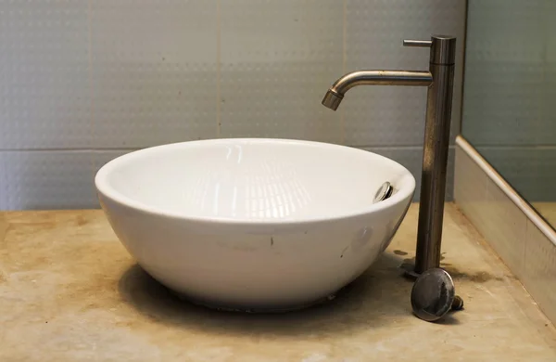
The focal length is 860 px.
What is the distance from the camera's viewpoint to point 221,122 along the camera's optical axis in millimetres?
1609

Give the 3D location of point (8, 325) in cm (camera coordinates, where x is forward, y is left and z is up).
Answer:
(111, 35, -19)

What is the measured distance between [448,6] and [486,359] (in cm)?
77

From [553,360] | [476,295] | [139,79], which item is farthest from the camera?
[139,79]

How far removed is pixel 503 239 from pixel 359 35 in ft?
1.55

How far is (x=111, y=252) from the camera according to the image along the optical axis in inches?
54.4

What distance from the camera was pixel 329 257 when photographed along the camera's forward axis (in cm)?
108

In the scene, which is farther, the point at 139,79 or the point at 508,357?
the point at 139,79

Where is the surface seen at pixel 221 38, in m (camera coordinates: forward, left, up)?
(1.57, 0.10, 0.26)

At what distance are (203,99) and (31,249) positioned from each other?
425mm

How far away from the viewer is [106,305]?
1.18 metres

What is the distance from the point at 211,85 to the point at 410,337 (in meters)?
0.69

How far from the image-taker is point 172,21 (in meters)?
1.55

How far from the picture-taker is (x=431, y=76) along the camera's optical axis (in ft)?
3.99

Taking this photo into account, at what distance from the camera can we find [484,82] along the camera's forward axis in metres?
1.53

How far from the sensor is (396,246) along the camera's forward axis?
142cm

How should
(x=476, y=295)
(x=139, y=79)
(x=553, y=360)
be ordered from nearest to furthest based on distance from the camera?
1. (x=553, y=360)
2. (x=476, y=295)
3. (x=139, y=79)

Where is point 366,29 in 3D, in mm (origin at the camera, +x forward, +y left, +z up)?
(1578, -163, 279)

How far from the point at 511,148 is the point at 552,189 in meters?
0.21

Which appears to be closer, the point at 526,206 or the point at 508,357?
the point at 508,357

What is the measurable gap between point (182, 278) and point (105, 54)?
0.61m

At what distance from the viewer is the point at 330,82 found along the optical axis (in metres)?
1.60
